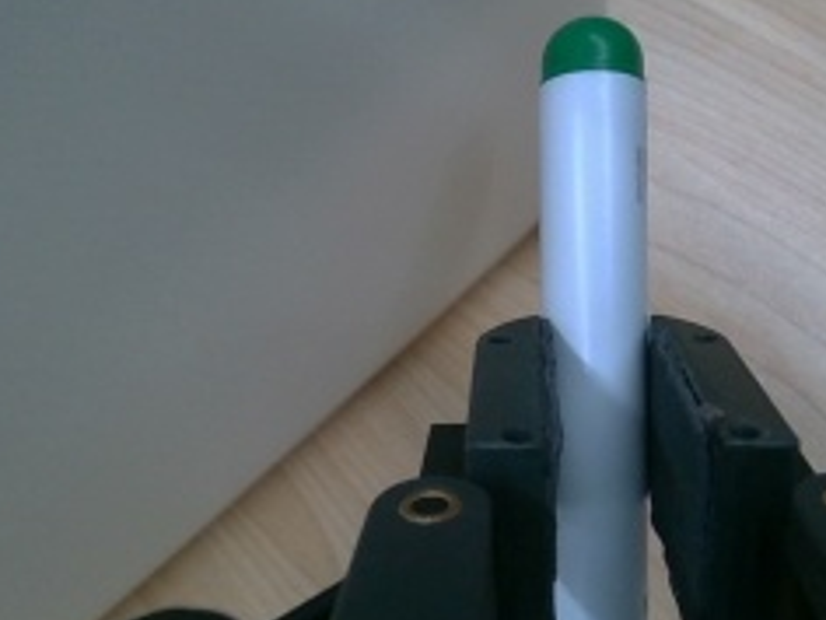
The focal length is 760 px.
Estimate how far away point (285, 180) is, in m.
0.11
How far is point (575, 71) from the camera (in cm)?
9.8
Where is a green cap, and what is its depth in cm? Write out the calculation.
Position in the image: (589, 47)
Edge pixels: (546, 49), (637, 46)
Apparent size = √((637 − 546)² + (49 − 46)²) = 91 px
True size ≈ 1.2 cm
Distance = focal length × true size / apparent size = 760 × 1.2 / 91 = 10.0 cm
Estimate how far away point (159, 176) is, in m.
0.09
